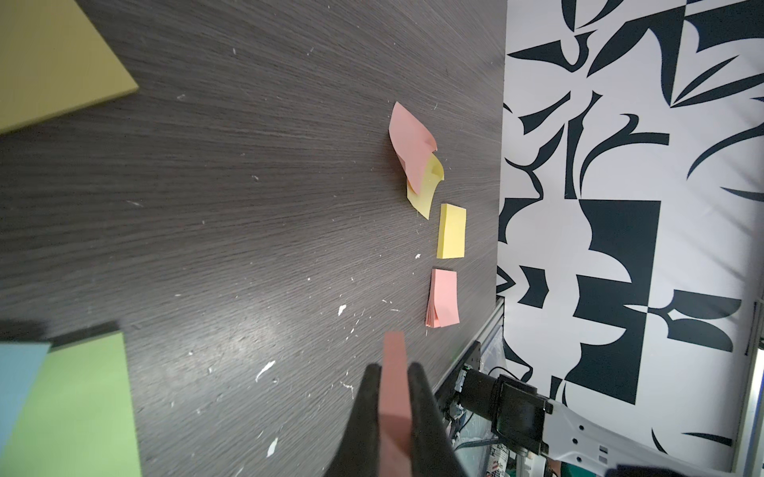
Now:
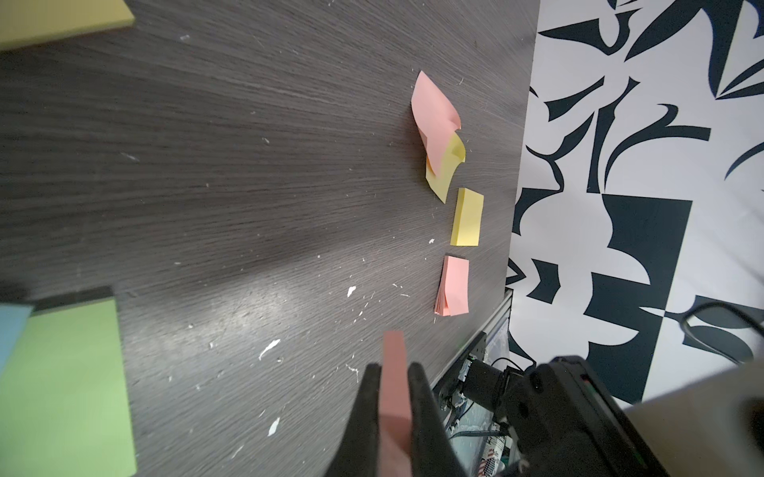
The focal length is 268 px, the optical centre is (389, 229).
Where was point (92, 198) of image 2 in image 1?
[102, 242]
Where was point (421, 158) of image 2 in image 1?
[402, 180]
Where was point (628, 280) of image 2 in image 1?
[611, 279]
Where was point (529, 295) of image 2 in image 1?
[520, 301]
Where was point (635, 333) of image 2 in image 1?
[623, 331]
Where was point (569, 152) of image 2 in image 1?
[545, 162]
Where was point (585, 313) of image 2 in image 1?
[574, 314]
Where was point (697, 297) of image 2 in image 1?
[676, 291]
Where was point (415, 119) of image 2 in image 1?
[393, 146]
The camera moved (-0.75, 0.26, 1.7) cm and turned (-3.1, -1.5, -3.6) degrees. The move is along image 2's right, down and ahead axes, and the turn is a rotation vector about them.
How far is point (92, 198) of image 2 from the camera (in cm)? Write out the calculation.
Same point in image 1: (102, 242)
Lens distortion: small
Corrected for the turn = (102, 242) rotated by (3.1, 1.5, 3.6) degrees = (117, 210)
Shift in x = 117 - 92 = 25 px
Pixels from centre = 117 - 389 = -272 px
Depth = (focal length * move right - pixels from centre * move ahead) / shift = (268 * (-0.75) - (-272) * 1.7) / 25 = (-201 - (-462.4)) / 25 = 261.4 / 25 = 10.5 cm
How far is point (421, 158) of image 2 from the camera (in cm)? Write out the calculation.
Same point in image 1: (402, 180)
Lens distortion: small
Corrected for the turn = (402, 180) rotated by (3.1, 1.5, 3.6) degrees = (413, 166)
Shift in x = 413 - 421 = -8 px, too small to triangulate
Estimated depth ~ 28.8 cm
